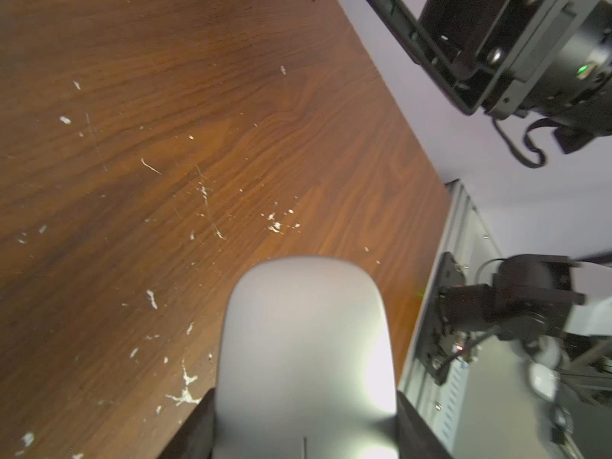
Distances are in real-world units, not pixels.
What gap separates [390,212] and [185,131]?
28.2cm

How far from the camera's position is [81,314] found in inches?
6.21

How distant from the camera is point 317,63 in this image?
38.3cm

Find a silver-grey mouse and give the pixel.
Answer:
(306, 349)

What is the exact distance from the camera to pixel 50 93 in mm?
179

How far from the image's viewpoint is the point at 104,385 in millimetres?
150

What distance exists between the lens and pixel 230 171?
24.1 centimetres

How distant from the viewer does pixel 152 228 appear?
195 millimetres

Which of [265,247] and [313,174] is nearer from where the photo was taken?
[265,247]

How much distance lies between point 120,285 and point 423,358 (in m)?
0.336

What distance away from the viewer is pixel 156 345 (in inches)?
6.85

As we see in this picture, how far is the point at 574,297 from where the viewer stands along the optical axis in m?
0.261

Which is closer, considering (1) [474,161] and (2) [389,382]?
(2) [389,382]

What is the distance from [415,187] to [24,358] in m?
0.482

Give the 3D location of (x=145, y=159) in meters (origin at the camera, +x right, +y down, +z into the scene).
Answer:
(-0.126, -0.050, 0.204)

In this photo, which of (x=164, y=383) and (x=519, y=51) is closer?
(x=519, y=51)

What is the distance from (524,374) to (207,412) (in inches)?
26.41

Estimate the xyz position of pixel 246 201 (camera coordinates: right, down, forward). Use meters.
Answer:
(-0.055, -0.023, 0.242)
